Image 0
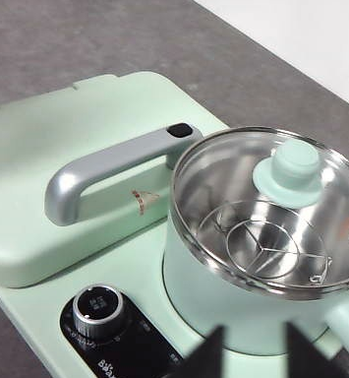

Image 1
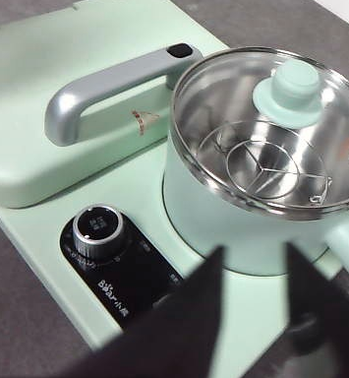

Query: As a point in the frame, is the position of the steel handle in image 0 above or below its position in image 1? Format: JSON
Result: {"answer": "below"}
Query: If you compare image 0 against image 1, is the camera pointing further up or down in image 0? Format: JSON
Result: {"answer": "up"}
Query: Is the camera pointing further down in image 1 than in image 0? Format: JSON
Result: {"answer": "yes"}
